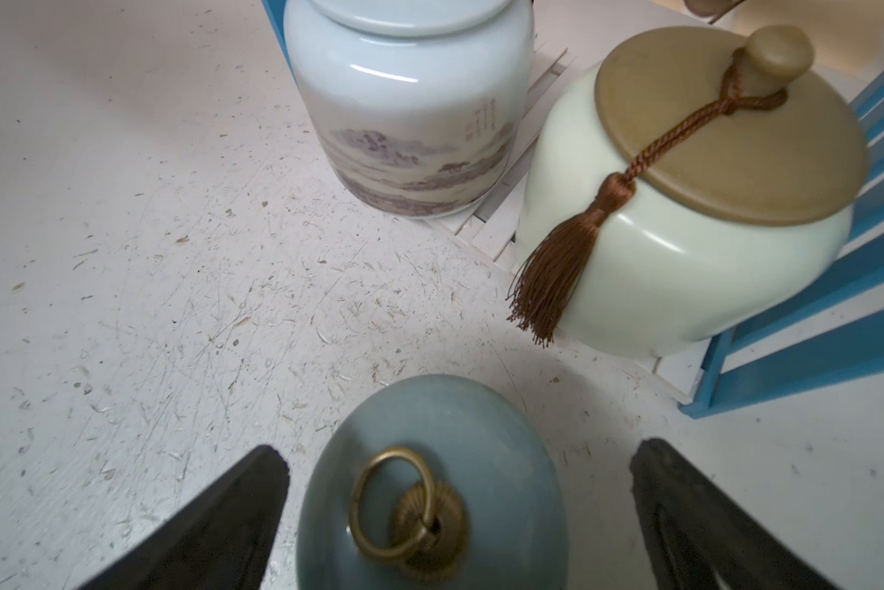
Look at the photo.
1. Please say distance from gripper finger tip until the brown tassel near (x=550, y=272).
Estimated at 8.4cm.
